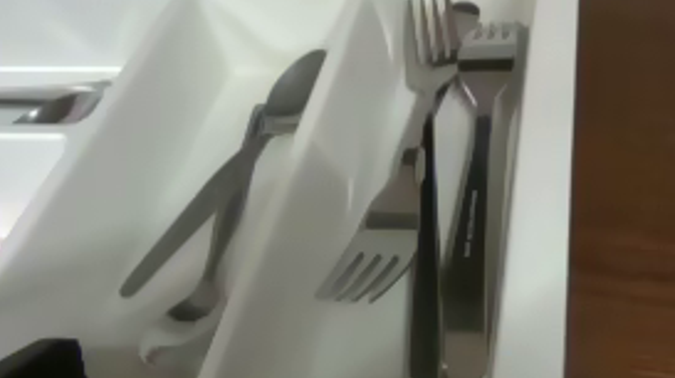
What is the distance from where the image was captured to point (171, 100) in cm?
35.2

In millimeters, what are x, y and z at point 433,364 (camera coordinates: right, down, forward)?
(32, 56, 264)

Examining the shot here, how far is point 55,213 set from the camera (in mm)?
292

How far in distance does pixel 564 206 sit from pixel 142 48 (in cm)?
19.6

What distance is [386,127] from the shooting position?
338mm

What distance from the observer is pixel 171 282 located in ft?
1.03

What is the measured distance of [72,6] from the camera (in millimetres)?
396

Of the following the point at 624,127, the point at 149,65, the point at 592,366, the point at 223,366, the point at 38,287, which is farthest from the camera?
the point at 149,65

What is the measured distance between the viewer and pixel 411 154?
0.32m

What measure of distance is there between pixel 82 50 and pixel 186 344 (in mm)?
190

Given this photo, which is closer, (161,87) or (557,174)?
(557,174)

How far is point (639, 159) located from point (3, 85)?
310 mm

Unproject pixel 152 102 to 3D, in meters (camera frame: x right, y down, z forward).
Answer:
(-0.074, -0.036, 0.340)

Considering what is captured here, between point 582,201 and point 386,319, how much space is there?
0.282 feet

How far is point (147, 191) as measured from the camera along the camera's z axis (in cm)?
33.7

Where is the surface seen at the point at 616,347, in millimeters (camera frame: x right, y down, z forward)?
(90, 51, 254)

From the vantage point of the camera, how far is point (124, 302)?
1.026ft

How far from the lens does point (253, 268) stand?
0.24 metres

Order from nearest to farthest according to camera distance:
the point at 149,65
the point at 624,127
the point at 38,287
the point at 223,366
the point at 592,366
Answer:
the point at 223,366, the point at 592,366, the point at 38,287, the point at 624,127, the point at 149,65

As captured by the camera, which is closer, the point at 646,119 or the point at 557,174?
the point at 557,174

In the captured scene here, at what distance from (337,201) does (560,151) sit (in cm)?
8.7

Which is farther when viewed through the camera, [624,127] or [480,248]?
[624,127]

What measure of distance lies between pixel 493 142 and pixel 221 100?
0.433 ft
